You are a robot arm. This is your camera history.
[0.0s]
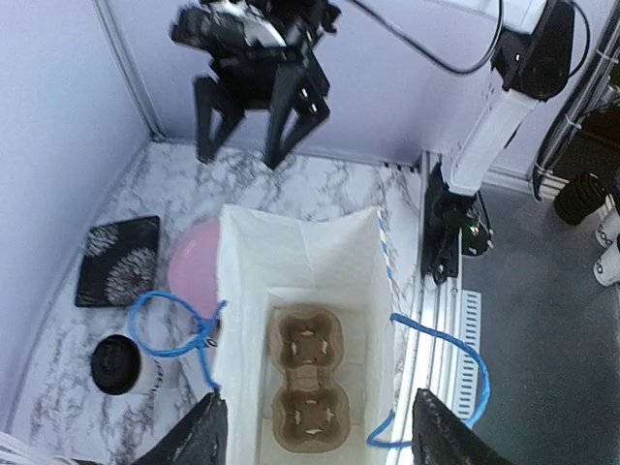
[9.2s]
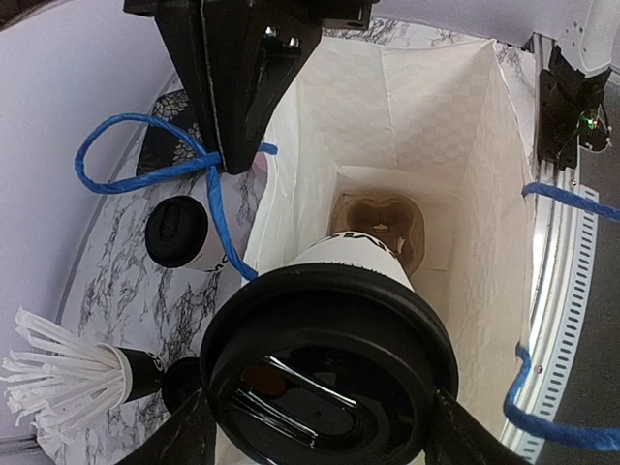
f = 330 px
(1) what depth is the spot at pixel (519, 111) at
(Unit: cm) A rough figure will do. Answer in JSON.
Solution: {"result_cm": 43}
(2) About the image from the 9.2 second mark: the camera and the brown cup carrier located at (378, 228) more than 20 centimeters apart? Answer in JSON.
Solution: {"result": true}
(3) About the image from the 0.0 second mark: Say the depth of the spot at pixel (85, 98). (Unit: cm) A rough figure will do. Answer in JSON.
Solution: {"result_cm": 56}
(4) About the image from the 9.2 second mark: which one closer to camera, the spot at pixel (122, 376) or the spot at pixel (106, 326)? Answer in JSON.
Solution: {"result": "spot at pixel (122, 376)"}
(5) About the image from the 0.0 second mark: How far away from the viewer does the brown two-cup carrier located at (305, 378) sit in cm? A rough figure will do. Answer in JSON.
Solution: {"result_cm": 43}
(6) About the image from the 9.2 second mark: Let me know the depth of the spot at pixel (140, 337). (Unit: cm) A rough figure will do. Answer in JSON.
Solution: {"result_cm": 46}
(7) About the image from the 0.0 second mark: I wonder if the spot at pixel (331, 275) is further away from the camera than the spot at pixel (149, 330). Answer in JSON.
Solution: {"result": false}
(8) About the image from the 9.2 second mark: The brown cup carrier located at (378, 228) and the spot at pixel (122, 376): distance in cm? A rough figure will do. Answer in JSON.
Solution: {"result_cm": 38}
